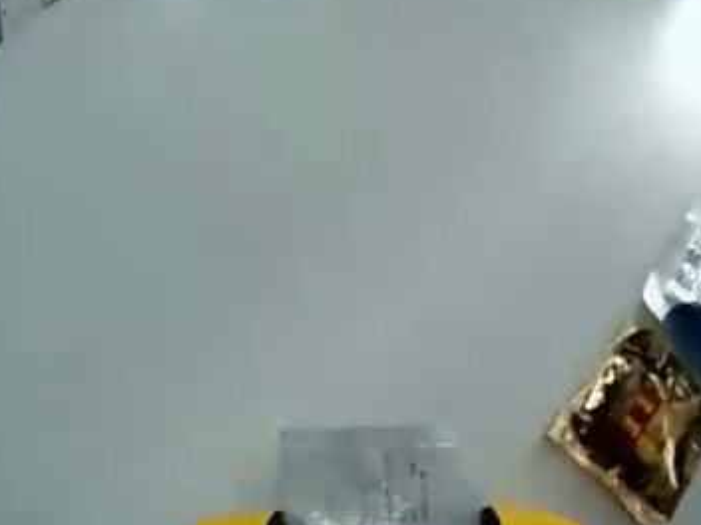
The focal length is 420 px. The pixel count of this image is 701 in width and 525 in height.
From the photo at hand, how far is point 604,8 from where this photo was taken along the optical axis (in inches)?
11.65

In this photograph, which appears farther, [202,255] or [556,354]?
[202,255]

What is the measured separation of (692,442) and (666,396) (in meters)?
0.023

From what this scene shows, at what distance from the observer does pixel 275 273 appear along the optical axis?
162 mm

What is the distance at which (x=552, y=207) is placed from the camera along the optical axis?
170mm

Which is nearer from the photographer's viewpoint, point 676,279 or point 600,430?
point 600,430

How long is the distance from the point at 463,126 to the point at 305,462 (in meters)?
0.168

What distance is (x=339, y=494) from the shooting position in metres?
0.115

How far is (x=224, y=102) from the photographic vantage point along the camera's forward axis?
0.226 meters

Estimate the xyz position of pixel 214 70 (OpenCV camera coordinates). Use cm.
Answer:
(-8.9, -13.0, 24.9)

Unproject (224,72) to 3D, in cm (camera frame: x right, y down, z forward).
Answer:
(-8.1, -12.5, 24.5)

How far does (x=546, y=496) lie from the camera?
11.0 centimetres

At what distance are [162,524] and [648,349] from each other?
193 mm

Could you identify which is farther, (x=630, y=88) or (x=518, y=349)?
(x=630, y=88)

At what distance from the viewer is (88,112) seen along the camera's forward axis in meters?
0.250

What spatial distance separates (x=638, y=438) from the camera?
11.6 cm

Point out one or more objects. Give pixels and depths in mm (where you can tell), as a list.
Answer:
- clear sample sachet [371, 516]
- gold foil sachet [638, 432]: 117 mm
- round white table [285, 181]: 187 mm

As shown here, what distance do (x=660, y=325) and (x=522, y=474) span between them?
0.087m
